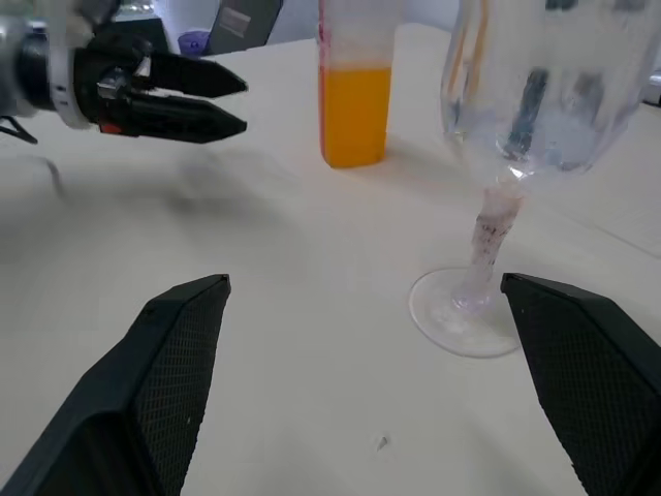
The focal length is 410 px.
**Which would the camera see as farther away: pixel [356, 117] or pixel [339, 16]? Tell me briefly.**
Looks like pixel [356, 117].

**closest to cam between pixel [82, 67] and pixel [326, 138]? Answer in a sentence.**
That would be pixel [82, 67].

**is pixel [564, 395] closer than 130 mm to the camera**
Yes

**Tell me if pixel [509, 145] is nearer to the camera than 80 mm.**
No

